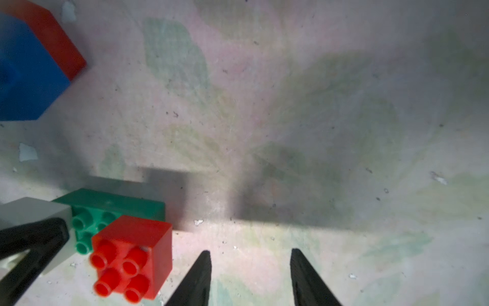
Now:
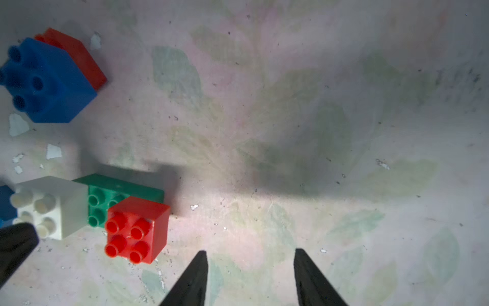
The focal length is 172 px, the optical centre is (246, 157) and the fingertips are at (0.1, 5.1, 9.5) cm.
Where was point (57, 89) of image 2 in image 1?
[8, 76]
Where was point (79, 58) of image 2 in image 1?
[46, 33]
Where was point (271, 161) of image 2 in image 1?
[296, 170]
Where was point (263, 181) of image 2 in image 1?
[284, 195]
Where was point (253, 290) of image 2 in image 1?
out of view
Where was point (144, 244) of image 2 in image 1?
[142, 278]
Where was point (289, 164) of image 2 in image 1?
[318, 175]
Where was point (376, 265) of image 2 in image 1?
[415, 294]
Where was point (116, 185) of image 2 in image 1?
[105, 201]
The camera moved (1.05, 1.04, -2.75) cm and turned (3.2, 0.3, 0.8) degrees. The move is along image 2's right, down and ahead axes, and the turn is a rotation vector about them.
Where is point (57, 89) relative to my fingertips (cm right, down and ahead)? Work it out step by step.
Same point in image 1: (8, 76)
Lens distortion: small
With the camera's turn undone = (8, 76) rotated by (-3.2, -0.3, -0.8) degrees = (10, 90)
Parallax in x = 10 - 57 = -47 px
Pixels from centre = 10 - 246 = -236 px
Depth = (focal length × move right - pixels from centre × move ahead) / parallax = (172 × 1.05 - (-236) × (-2.75)) / (-47) = (180.6 - 649) / (-47) = -468.4 / (-47) = 10.0 cm
Right of the camera ≈ -11.0 cm
Down from the camera ≈ -3.7 cm
Offset = (right, down, depth) - fingertips = (-11.0, -3.7, 10.0) - (0.1, 5.1, 9.5) = (-11.1, -8.8, 0.5) cm
Between the fingers? no
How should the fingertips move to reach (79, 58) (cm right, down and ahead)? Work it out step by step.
Same point in image 1: (46, 33)
Lens distortion: small
With the camera's turn undone = (46, 33) rotated by (-3.2, -0.3, -0.8) degrees = (50, 49)
Parallax in x = 50 - 79 = -29 px
Pixels from centre = 50 - 246 = -196 px
Depth = (focal length × move right - pixels from centre × move ahead) / parallax = (172 × 1.05 - (-196) × (-2.75)) / (-29) = (180.6 - 539) / (-29) = -358.4 / (-29) = 12.4 cm
Right of the camera ≈ -12.1 cm
Down from the camera ≈ -6.7 cm
Offset = (right, down, depth) - fingertips = (-12.1, -6.7, 12.4) - (0.1, 5.1, 9.5) = (-12.2, -11.8, 2.9) cm
Between the fingers? no
